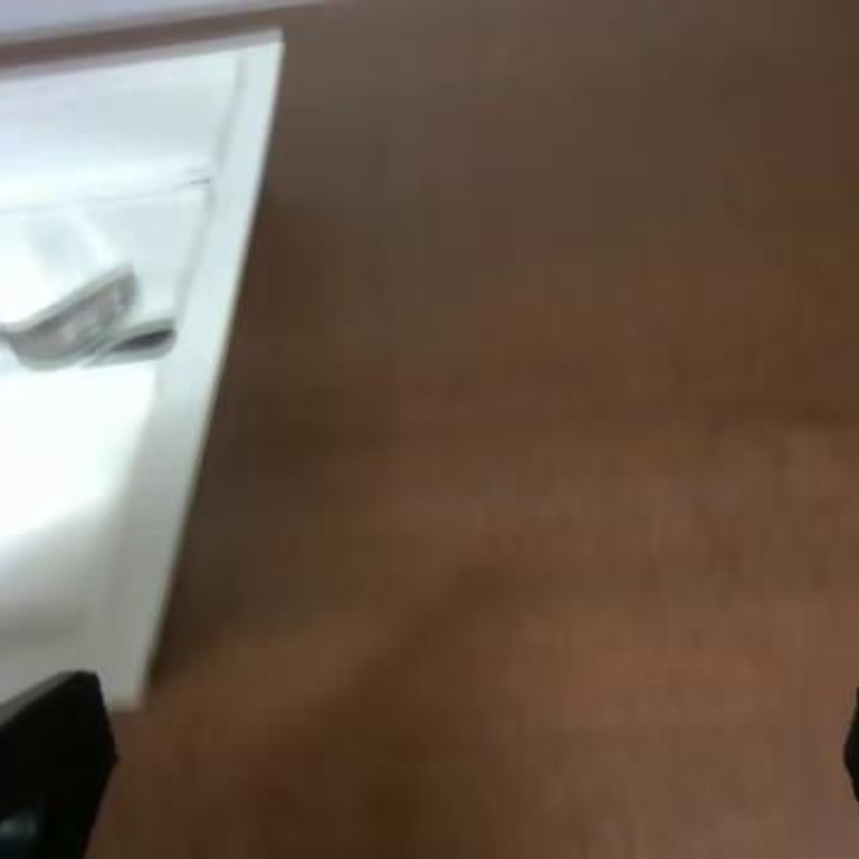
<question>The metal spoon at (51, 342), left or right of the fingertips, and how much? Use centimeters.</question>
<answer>17.5 cm to the left</answer>
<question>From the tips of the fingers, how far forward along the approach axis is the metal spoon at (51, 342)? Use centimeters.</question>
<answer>Roughly 23.1 cm</answer>
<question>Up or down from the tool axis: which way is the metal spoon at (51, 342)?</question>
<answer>Down</answer>
